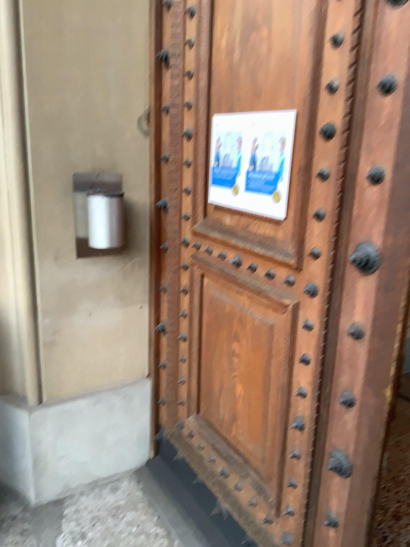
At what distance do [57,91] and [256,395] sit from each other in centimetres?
133

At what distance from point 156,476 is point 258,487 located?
0.77m

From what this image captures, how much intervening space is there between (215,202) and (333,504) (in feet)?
3.32

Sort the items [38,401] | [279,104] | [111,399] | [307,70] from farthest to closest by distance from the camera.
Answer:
1. [111,399]
2. [38,401]
3. [279,104]
4. [307,70]

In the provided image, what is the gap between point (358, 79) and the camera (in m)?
1.02

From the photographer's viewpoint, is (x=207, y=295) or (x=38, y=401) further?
(x=38, y=401)

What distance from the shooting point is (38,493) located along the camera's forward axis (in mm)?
2045

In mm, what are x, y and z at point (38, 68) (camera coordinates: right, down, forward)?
(-606, -728, 1660)

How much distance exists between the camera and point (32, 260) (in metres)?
1.82

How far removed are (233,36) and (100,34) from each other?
0.59 meters

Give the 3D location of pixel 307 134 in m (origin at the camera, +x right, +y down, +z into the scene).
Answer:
(0.27, -0.35, 1.19)

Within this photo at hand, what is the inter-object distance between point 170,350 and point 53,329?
20.2 inches

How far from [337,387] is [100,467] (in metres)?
1.46

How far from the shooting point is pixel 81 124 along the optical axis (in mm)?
1788

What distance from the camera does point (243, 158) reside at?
1469 millimetres

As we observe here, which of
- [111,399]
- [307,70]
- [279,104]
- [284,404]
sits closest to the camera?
[307,70]

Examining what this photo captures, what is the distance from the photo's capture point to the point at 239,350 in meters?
1.61

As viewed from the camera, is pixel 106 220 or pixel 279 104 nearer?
pixel 279 104

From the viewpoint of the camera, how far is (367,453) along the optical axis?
1095 millimetres

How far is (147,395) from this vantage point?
223 centimetres

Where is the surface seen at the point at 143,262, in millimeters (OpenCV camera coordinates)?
(-279, -21, 2072)

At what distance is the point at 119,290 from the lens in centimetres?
205

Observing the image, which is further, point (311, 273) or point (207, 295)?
point (207, 295)
